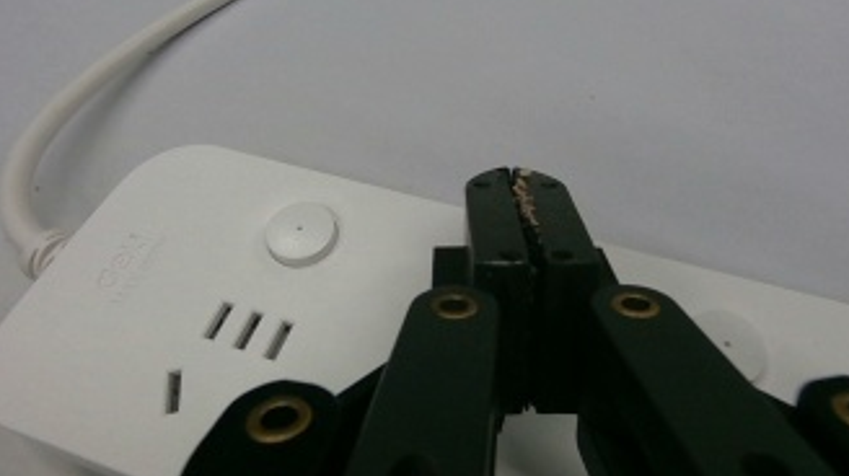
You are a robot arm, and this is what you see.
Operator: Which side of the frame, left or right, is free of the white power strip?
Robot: right
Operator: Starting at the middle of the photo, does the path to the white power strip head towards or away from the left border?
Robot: towards
